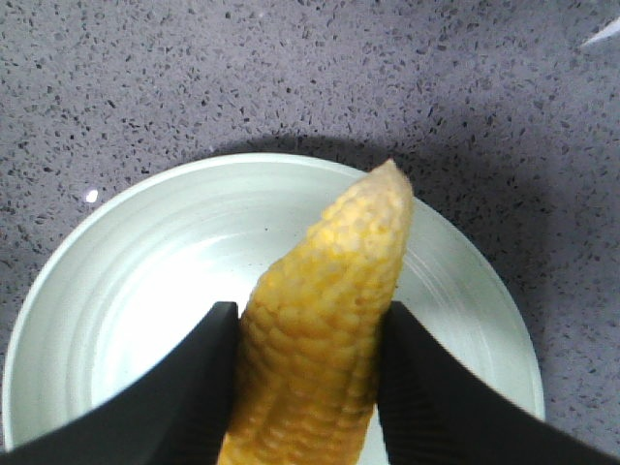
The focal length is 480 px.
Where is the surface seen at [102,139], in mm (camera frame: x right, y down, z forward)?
(-85, -32, 199)

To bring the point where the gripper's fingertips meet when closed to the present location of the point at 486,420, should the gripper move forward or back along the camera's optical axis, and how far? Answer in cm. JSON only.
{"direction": "back", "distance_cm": 4.9}

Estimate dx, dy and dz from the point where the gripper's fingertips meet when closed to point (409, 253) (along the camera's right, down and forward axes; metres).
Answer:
(0.036, -0.017, 0.054)

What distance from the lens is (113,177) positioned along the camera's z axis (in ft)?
0.655

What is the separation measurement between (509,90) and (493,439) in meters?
0.159

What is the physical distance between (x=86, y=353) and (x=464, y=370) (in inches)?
6.28

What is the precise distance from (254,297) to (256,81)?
0.110 m

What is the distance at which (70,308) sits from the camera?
0.611 ft

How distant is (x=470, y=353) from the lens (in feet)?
0.584

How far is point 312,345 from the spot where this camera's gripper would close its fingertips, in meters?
0.016

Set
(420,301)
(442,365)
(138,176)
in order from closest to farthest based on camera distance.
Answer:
(442,365) < (420,301) < (138,176)

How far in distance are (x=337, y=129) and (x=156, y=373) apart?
13.1cm

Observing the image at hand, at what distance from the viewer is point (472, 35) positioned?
191 millimetres

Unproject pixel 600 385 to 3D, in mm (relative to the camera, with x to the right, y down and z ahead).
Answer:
(117, 68, 198)

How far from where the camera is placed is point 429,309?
0.179 m

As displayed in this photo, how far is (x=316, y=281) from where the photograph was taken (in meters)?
0.104

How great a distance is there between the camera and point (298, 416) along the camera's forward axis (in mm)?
108

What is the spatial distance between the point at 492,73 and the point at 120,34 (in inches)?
5.89

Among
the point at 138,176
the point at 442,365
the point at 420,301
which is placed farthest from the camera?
the point at 138,176

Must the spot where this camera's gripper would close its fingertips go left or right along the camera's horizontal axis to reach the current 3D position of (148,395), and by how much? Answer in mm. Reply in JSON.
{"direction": "left", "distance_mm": 25}

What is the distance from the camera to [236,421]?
0.112 m

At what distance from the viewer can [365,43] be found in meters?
0.192

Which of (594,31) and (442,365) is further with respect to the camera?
(594,31)

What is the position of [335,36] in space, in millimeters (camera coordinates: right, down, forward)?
(10, -72, 193)

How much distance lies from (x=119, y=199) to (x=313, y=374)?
104 mm

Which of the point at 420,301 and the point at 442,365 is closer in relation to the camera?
the point at 442,365
